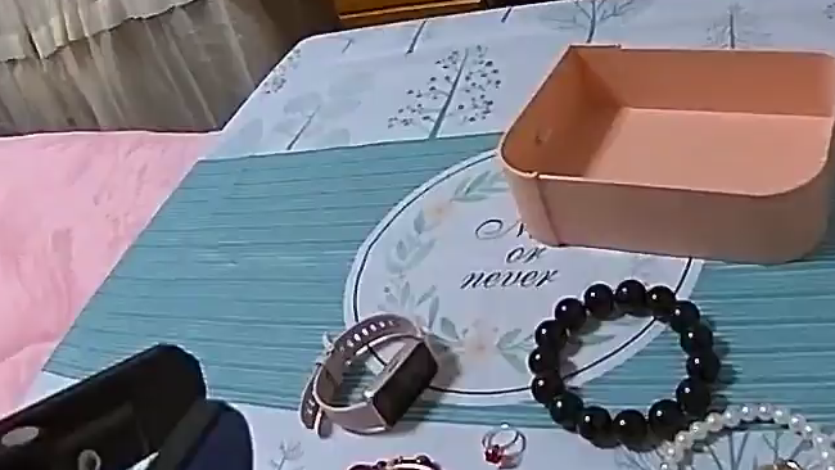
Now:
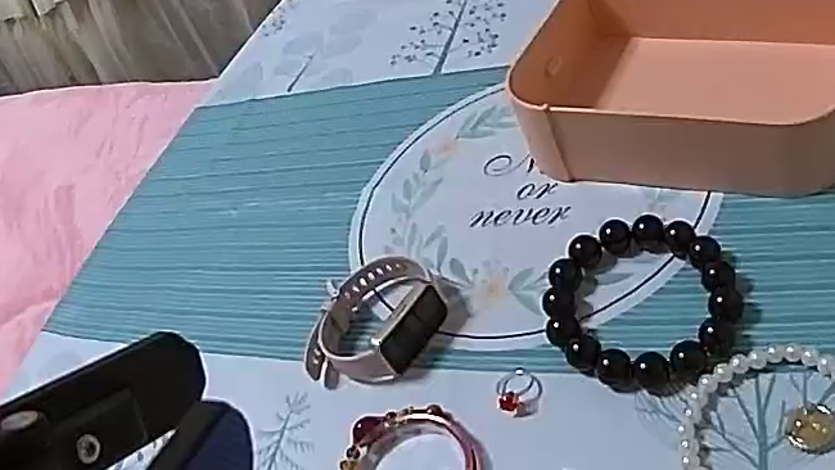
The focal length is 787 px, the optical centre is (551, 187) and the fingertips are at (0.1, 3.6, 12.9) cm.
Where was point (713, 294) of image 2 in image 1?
[691, 356]
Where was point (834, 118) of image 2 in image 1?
[812, 188]
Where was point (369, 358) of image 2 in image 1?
[361, 410]
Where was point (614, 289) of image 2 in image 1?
[598, 350]
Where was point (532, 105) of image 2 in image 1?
[523, 172]
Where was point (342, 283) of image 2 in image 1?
[337, 337]
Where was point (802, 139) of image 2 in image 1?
[780, 208]
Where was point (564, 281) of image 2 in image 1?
[550, 342]
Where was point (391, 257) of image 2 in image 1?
[384, 314]
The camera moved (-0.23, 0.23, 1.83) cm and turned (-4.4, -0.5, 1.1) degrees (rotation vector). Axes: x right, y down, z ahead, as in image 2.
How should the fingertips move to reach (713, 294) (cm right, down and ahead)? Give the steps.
In image 1: (691, 356)
Lens distortion: small
With the camera's turn undone = (691, 356) rotated by (4.4, 0.5, -1.1) degrees = (699, 291)
Disparity in x = 699 - 713 = -14 px
Pixels from centre = 699 - 551 = 148 px
Depth = (focal length · move right - pixels from centre · move ahead) / disparity = (787 · (-0.23) - 148 · 1.83) / (-14) = (-181.01 - 270.84) / (-14) = -451.85 / (-14) = 32.3 cm
Right of the camera ≈ 6.8 cm
Down from the camera ≈ 4.5 cm
From the fingertips = (right, down, depth) - fingertips = (6.8, 4.5, 32.3) - (0.1, 3.6, 12.9) = (6.7, 0.9, 19.4) cm
Between the fingers? no
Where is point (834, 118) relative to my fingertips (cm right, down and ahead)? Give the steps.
In image 1: (812, 188)
Lens distortion: too large to triangulate
Depth by eye ≈ 33.3 cm
Right of the camera ≈ 12.6 cm
Down from the camera ≈ -3.1 cm
From the fingertips = (right, down, depth) - fingertips = (12.6, -3.1, 33.3) - (0.1, 3.6, 12.9) = (12.5, -6.7, 20.4) cm
Between the fingers? no
